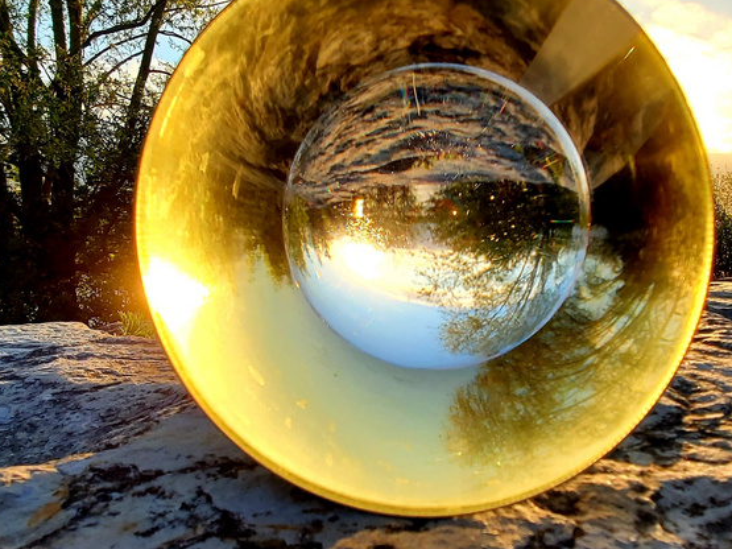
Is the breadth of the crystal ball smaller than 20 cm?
yes
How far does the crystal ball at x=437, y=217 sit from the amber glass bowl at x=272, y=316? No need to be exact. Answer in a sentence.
The Euclidean distance from the amber glass bowl at x=272, y=316 to the crystal ball at x=437, y=217 measures 5 cm.
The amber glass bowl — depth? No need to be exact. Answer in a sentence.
The amber glass bowl has a depth from the camera of 21 cm.
